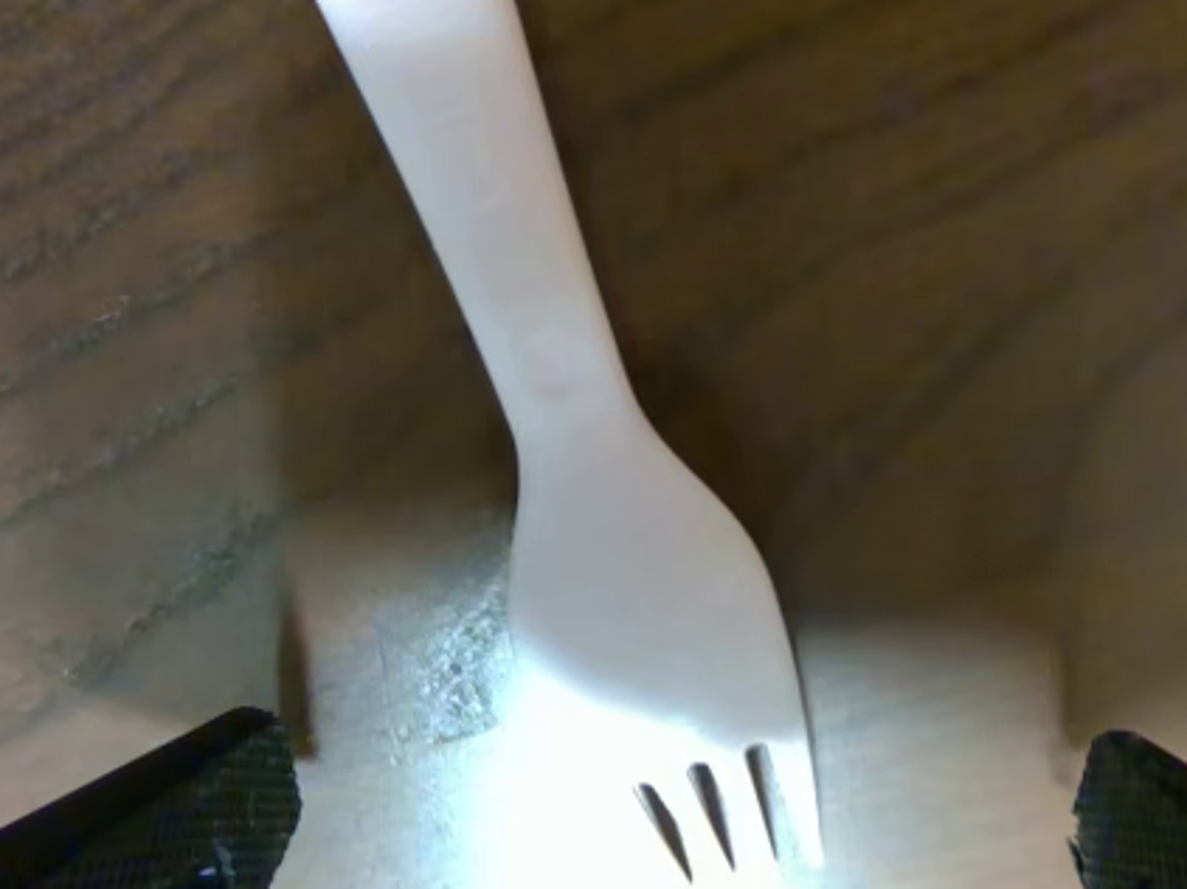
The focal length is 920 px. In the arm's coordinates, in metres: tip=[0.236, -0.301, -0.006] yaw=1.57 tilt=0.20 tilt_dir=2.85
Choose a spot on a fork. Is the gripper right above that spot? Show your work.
Fork: at (639, 603)
Where the gripper would land: (674, 773)
Gap right in the image ≈ -0.004 m
Gap up in the image ≈ 0.020 m
Image right, in the arm's axes = (cos(yaw), sin(yaw)) = (cos(1.57), sin(1.57)) = (0.001, 1.000)
Image up, in the arm's axes = (-sin(yaw), cos(yaw)) = (-1.000, 0.001)
Move = gap right · image right + gap up · image up = -0.004 · (0.001, 1.000) + 0.020 · (-1.000, 0.001) = (-0.020, -0.004) m
Goal = tip + move = (0.236, -0.301) + (-0.020, -0.004) = (0.216, -0.305) m
Distance to move = √((-0.020)² + (-0.004)²) = 0.02040 m
Lined up (within 0.02 m)? 0.02040 ≥ 0.02, so no
